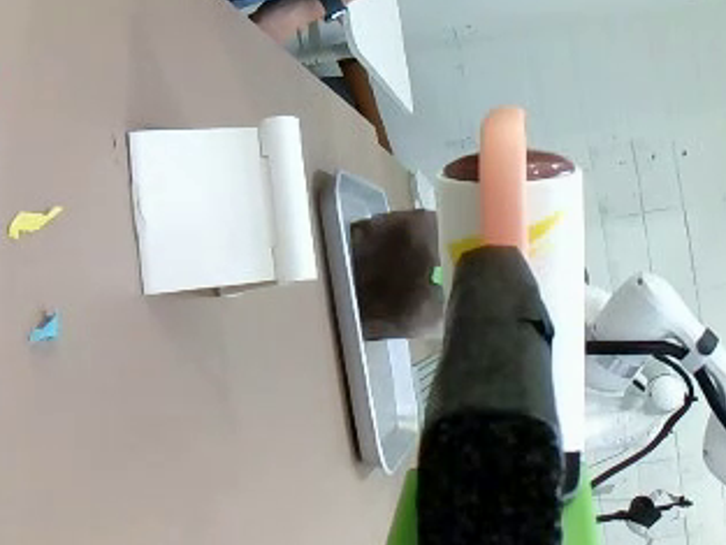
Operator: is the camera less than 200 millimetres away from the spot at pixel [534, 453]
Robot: yes
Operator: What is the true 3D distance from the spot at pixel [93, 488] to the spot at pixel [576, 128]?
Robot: approx. 405.9 centimetres
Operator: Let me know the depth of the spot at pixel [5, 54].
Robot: approx. 38.7 centimetres
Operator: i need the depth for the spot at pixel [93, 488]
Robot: approx. 41.7 centimetres
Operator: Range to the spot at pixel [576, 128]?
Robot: approx. 419.0 centimetres
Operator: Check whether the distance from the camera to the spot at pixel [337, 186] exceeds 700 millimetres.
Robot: yes
